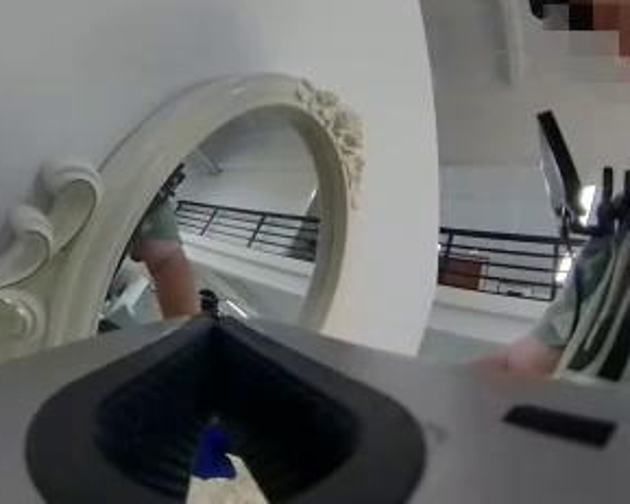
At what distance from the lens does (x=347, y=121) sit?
23.33 inches

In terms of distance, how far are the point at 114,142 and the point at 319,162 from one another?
42.3 centimetres

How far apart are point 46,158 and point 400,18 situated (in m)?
1.274

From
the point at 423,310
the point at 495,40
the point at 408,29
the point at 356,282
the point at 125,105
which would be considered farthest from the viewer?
the point at 495,40

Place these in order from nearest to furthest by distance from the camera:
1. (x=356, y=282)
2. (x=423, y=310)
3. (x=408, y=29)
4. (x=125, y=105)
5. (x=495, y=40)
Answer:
1. (x=125, y=105)
2. (x=356, y=282)
3. (x=408, y=29)
4. (x=423, y=310)
5. (x=495, y=40)

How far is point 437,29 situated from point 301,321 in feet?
16.426

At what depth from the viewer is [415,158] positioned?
1290 mm

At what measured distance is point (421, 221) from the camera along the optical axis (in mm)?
1491

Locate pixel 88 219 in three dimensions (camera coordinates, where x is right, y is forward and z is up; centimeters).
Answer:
(-19.8, 24.7, 2.0)

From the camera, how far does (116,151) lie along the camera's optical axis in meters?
0.284

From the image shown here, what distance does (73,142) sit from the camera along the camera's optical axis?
24.7cm

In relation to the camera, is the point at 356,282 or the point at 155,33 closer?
the point at 155,33

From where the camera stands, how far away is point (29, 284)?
0.221 m

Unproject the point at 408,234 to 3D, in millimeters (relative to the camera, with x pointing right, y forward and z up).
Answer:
(360, 1321, 59)

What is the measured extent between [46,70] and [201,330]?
293mm

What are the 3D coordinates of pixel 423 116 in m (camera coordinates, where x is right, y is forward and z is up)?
(0.501, 1.389, 0.560)

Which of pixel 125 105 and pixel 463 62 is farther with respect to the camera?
pixel 463 62

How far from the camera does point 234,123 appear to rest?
1.326ft

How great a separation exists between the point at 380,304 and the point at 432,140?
895mm

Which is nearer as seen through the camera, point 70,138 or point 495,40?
point 70,138

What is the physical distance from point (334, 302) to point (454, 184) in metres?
5.198

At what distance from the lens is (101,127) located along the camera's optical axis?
0.876 ft

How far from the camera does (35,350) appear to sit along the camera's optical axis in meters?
0.235
